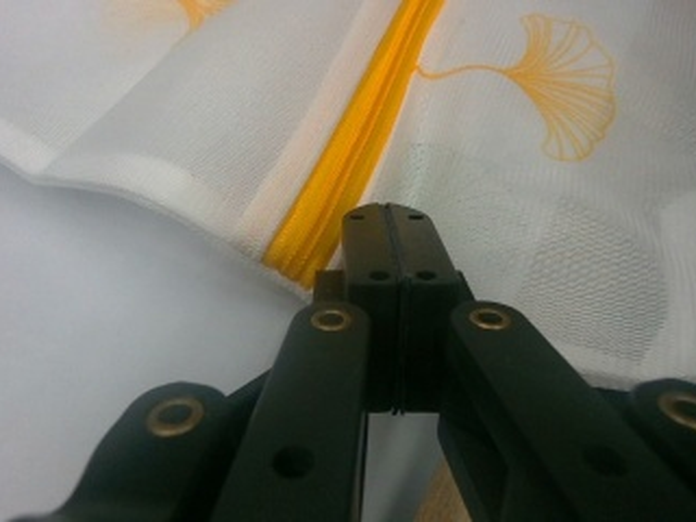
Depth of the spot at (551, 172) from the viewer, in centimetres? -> roughly 12.2 centimetres
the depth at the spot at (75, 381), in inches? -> roughly 4.1 inches
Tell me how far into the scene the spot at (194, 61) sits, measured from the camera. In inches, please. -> roughly 5.1 inches
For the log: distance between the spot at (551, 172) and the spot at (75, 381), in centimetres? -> roughly 12.5 centimetres
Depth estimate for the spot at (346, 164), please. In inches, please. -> roughly 4.5 inches
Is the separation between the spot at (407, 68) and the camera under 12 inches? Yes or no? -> yes
